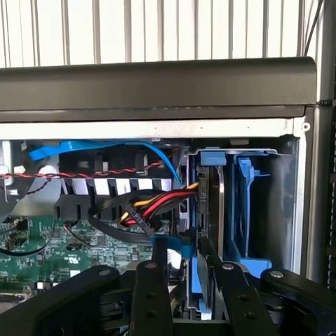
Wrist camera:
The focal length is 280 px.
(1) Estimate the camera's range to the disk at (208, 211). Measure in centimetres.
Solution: 19.4 centimetres
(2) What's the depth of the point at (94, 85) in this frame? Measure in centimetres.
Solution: 17.2 centimetres
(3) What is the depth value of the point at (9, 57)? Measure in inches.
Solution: 13.9 inches
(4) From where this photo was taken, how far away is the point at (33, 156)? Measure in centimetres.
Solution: 20.5 centimetres
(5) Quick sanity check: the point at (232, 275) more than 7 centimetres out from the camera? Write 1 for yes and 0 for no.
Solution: 1
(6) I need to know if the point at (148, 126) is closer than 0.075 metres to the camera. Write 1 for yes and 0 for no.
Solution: 0
